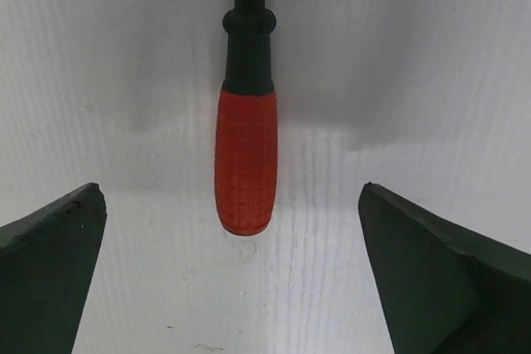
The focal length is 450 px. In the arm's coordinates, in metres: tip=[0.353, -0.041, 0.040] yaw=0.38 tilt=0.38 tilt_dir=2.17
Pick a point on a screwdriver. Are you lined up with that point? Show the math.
Screwdriver: pixel (245, 158)
Where the gripper would land: (234, 185)
Offset right in the picture: about 0.004 m
Offset up in the picture: about 0.010 m
Picture right, in the arm's axes = (cos(yaw), sin(yaw)) = (cos(0.38), sin(0.38)) = (0.929, 0.371)
Picture up, in the arm's axes = (-sin(yaw), cos(yaw)) = (-0.371, 0.929)
Move = offset right * picture right + offset up * picture up = 0.004 * (0.929, 0.371) + 0.010 * (-0.371, 0.929) = (0.000, 0.011) m
Target = tip + move = (0.353, -0.041) + (0.000, 0.011) = (0.353, -0.030) m
Length of the move = sqrt(0.000^2 + 0.011^2) = 0.011 m
Lined up (within 0.02 m)? 0.011 < 0.02, so yes
